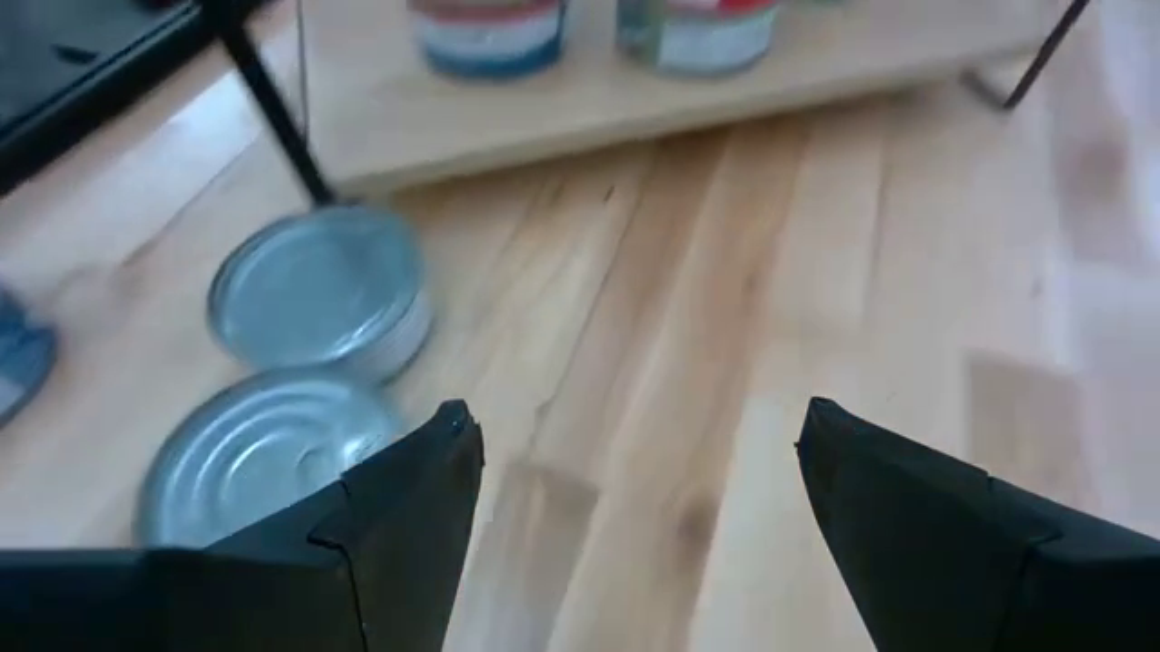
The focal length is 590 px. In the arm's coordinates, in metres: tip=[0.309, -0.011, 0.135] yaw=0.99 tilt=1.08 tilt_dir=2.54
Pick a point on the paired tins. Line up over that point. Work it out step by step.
Paired tins: at (318, 290)
Spot straight below the gripper: (600, 618)
Offset right in the picture ≈ -0.116 m
Offset up in the picture ≈ 0.112 m
Picture right, in the arm's axes = (cos(yaw), sin(yaw)) = (cos(0.99), sin(0.99)) = (0.549, 0.836)
Picture up, in the arm's axes = (-sin(yaw), cos(yaw)) = (-0.836, 0.549)
Move = offset right * picture right + offset up * picture up = -0.116 * (0.549, 0.836) + 0.112 * (-0.836, 0.549) = (-0.157, -0.035) m
Goal = tip + move = (0.309, -0.011) + (-0.157, -0.035) = (0.152, -0.046) m
Distance to move = sqrt((-0.157)^2 + (-0.035)^2) = 0.161 m
Lined up already (within 0.02 m)? 0.161 >= 0.02, so no
